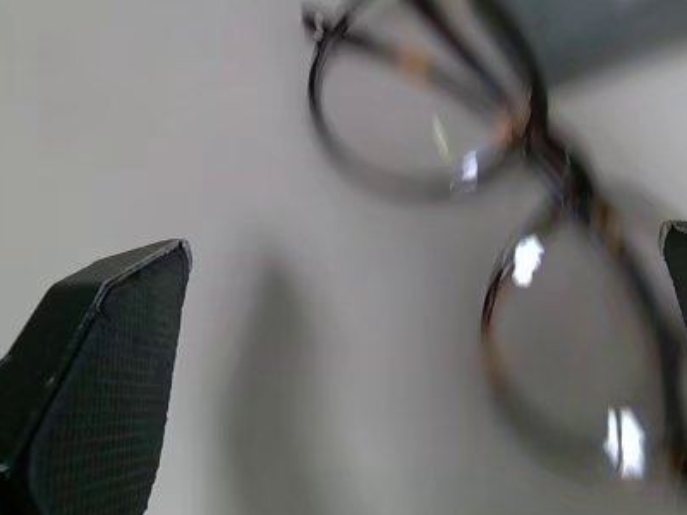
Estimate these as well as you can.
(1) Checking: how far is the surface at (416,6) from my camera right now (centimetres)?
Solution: Roughly 17.3cm
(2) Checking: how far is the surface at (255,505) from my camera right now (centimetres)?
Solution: Roughly 12.3cm
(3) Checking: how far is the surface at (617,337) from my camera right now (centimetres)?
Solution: Roughly 14.8cm
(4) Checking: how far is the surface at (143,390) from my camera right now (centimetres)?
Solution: Roughly 8.2cm
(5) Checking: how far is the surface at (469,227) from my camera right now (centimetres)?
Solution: Roughly 15.3cm
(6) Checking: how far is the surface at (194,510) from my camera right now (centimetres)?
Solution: Roughly 12.0cm
